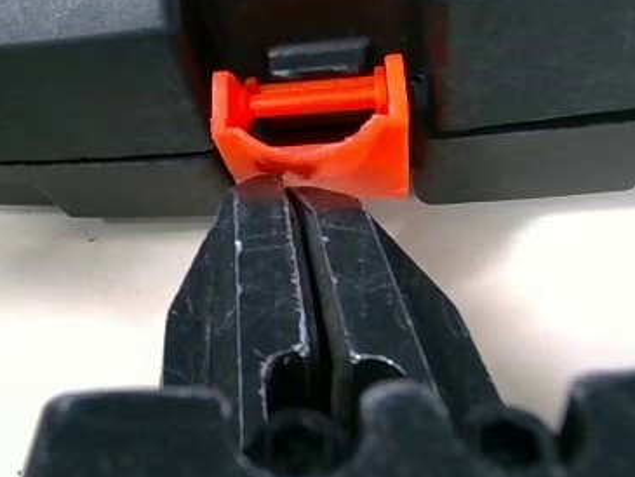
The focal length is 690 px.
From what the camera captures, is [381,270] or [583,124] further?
[583,124]

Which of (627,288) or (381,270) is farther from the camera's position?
(627,288)

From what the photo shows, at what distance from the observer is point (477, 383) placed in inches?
2.65

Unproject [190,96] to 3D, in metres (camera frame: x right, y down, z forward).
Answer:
(-0.018, -0.020, 0.096)

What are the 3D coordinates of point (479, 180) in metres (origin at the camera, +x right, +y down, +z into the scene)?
(0.027, -0.010, 0.118)

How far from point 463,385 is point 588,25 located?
50 millimetres

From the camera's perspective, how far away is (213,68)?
0.10m

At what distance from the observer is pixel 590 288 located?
0.12 meters

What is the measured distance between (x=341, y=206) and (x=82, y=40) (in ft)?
0.14

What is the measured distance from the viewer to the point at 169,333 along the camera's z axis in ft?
0.24

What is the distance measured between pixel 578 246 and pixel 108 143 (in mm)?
81

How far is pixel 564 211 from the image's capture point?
127 mm

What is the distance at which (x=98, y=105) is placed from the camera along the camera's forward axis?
0.10m

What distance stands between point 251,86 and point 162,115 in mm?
16

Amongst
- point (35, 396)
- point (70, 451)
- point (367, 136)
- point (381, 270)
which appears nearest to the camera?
point (70, 451)

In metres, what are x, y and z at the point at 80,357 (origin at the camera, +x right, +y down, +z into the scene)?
(-0.045, 0.023, 0.128)

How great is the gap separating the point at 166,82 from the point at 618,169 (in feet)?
0.25

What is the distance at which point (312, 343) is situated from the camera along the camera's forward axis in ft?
0.22

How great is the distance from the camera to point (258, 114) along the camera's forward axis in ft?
0.35

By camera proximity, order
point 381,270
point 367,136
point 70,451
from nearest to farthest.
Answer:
point 70,451 → point 381,270 → point 367,136

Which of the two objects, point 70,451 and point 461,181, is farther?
point 461,181

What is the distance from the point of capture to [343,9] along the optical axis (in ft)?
0.31

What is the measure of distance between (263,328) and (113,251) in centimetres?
8.2
